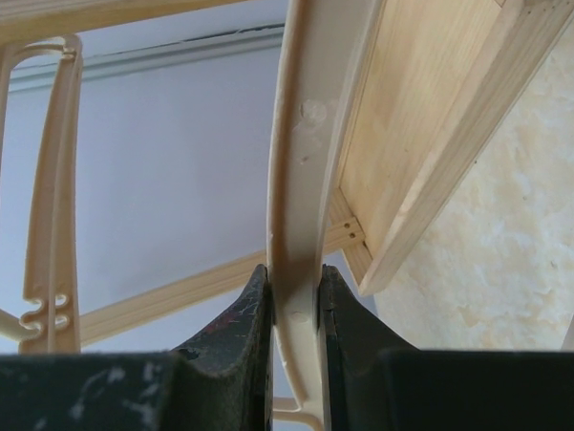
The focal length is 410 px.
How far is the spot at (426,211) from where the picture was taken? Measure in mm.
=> approx. 482 millimeters
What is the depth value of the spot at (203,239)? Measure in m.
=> approx. 0.791 meters
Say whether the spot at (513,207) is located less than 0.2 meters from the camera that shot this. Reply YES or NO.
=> NO
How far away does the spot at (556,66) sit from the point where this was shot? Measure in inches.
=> approx. 11.4 inches
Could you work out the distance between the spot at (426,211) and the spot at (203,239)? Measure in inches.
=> approx. 17.7 inches
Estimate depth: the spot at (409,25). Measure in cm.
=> approx. 44.8 centimeters
